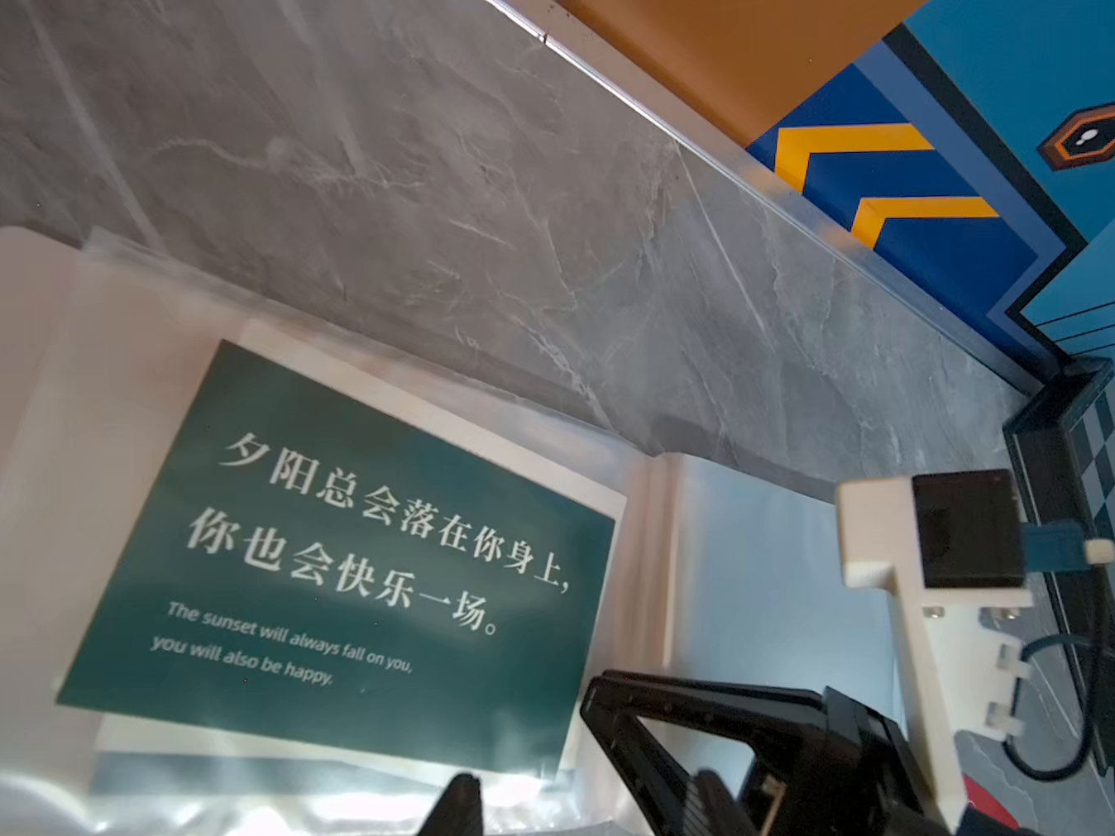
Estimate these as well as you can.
[request] real length of the green card?
[reply] My estimate is 14.0 centimeters.
